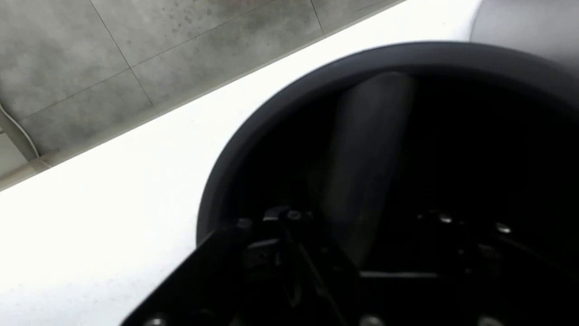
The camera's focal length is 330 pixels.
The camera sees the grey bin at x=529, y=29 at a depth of seven inches.
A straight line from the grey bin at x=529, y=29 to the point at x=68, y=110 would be forty-nine inches long.
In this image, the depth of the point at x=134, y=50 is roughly forty-one inches.
